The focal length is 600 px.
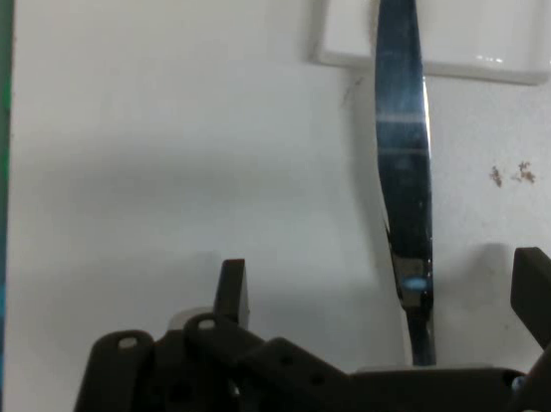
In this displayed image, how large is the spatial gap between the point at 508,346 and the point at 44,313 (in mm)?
163

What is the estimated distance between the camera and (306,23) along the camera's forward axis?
20.7 cm

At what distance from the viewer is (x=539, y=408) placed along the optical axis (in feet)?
0.31

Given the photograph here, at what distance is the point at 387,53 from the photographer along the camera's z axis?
0.19 m

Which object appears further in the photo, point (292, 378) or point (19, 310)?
point (19, 310)

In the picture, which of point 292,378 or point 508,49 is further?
point 508,49

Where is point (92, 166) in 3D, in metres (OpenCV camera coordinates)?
(-0.065, -0.014, 0.216)

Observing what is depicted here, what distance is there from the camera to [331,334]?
21.1 cm

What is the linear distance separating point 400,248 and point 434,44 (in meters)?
0.07

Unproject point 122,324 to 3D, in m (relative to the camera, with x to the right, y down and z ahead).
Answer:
(-0.055, 0.043, 0.217)

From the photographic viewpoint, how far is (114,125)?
0.21m

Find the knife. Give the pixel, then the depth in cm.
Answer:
(404, 173), 19.6 cm

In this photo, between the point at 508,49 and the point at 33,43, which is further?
the point at 33,43

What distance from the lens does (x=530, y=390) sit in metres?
0.10

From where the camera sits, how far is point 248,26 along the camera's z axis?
20.9cm

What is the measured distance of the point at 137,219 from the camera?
8.48 inches

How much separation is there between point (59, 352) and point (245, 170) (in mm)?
94
